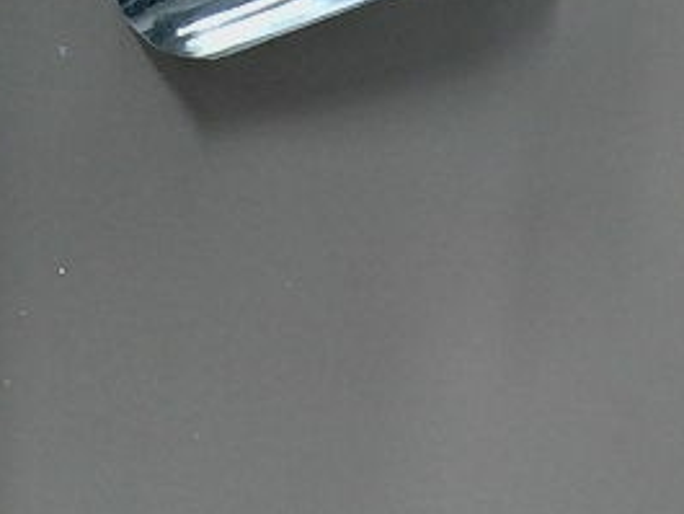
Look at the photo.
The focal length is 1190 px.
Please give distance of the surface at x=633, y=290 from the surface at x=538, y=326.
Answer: Around 30 mm.
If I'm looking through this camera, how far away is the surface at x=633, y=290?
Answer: That's 354 mm.
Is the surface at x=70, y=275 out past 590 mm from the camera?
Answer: no
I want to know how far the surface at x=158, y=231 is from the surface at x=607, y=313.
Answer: It comes to 133 mm.
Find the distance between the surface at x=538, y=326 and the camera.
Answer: 351 mm from the camera.
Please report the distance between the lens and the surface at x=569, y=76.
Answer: Looks like 356 mm.
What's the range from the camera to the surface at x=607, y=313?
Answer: The depth is 353 mm.
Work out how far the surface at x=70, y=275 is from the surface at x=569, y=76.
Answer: Around 155 mm, point to point.
